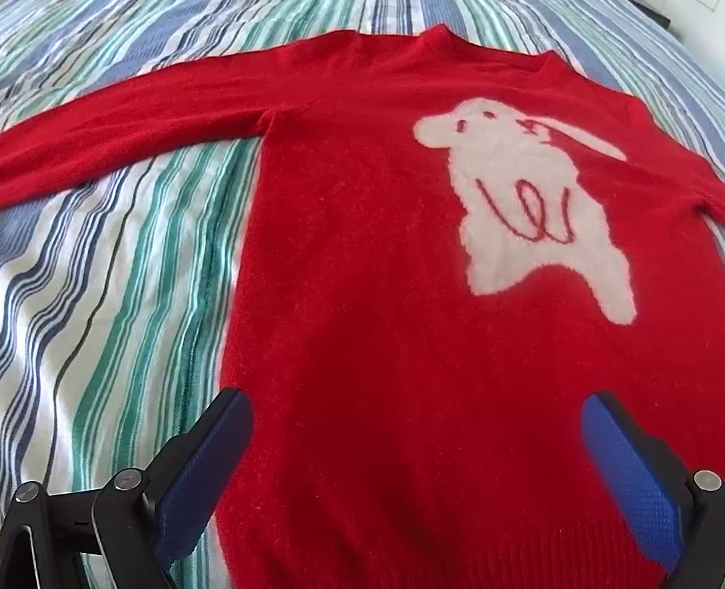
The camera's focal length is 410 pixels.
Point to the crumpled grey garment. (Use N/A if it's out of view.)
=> N/A
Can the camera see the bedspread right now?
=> yep
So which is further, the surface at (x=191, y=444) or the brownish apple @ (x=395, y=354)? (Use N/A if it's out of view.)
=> N/A
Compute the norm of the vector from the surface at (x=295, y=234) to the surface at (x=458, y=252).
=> 8.6 cm
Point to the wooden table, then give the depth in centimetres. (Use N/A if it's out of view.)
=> N/A
